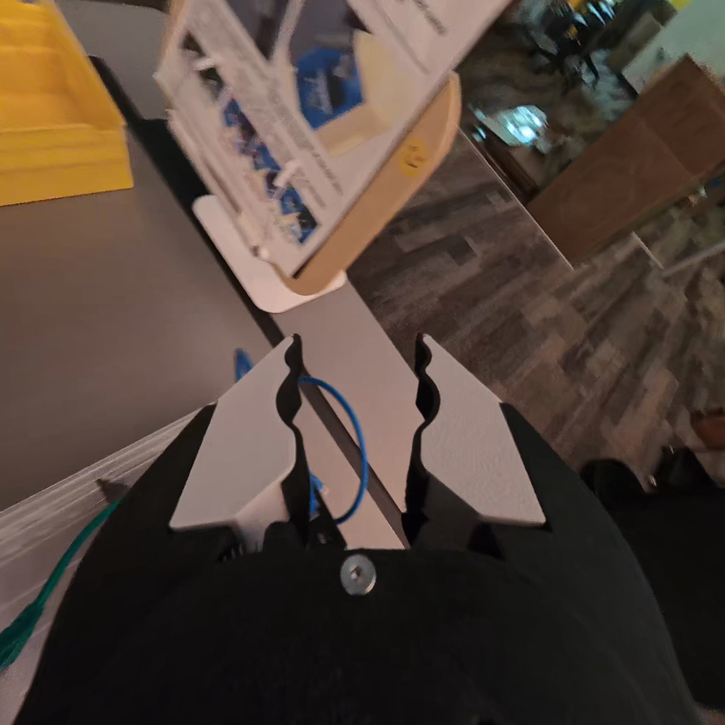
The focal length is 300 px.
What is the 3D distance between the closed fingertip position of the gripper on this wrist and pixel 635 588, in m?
0.12

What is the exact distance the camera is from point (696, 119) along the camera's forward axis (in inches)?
60.22

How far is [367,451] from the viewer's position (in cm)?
44.3

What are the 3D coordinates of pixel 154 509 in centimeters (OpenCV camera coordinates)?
(-4.4, 3.1, 6.4)

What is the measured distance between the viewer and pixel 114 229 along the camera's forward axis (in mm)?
417

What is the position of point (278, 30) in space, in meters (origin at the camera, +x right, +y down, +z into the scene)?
(-0.070, -0.279, 0.256)

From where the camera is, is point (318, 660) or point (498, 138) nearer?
point (318, 660)

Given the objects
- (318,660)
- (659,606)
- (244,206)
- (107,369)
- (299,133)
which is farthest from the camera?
(659,606)

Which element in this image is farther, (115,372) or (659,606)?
(659,606)

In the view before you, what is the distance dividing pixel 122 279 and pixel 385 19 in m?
0.40

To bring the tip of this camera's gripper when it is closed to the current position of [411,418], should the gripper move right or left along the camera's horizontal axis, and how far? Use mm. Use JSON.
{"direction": "right", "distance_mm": 81}

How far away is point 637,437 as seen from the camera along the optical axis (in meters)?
1.82

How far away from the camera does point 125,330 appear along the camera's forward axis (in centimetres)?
38.0

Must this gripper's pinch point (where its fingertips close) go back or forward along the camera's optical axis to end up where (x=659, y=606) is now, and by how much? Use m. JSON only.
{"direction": "forward", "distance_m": 0.379}

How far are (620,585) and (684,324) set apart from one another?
12.241 feet

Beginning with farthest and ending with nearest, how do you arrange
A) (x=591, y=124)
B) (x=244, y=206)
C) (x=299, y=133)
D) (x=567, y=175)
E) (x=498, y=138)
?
(x=591, y=124)
(x=498, y=138)
(x=567, y=175)
(x=244, y=206)
(x=299, y=133)

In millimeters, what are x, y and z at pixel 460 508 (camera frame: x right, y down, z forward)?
(21, 31, 65)

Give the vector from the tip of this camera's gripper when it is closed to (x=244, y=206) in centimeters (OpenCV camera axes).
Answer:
(-12.5, -15.7, 17.5)

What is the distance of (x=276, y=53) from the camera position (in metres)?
0.26

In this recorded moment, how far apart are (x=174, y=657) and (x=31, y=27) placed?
71.1cm

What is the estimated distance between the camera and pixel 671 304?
2.64 meters

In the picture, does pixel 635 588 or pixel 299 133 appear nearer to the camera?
pixel 635 588

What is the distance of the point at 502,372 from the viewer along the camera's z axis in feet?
5.25

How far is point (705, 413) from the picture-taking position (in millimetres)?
2042

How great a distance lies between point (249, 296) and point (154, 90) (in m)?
0.42

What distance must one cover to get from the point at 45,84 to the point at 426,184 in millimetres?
1887

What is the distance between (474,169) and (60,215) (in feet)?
8.26
